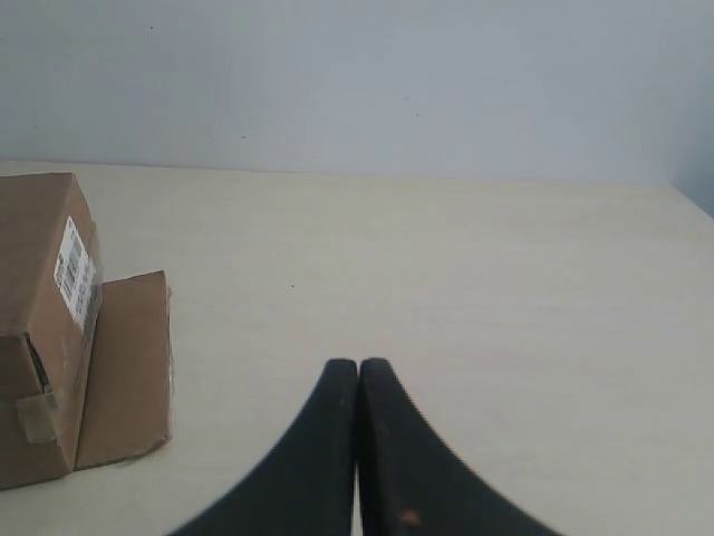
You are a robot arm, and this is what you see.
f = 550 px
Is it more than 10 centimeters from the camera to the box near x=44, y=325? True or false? true
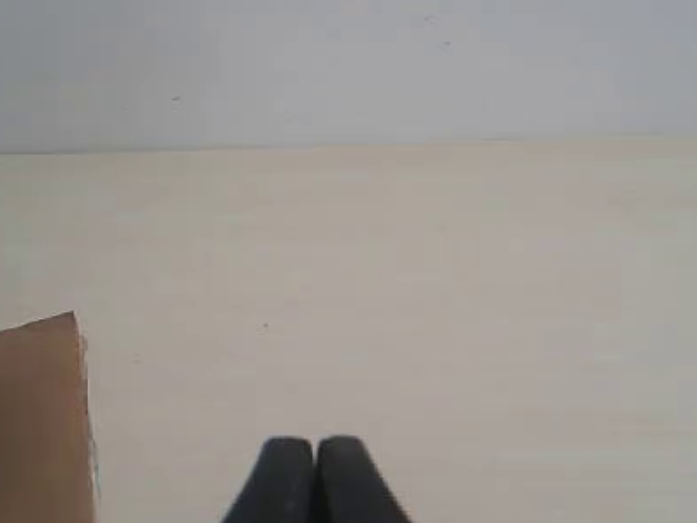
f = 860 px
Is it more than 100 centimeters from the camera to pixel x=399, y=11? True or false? false
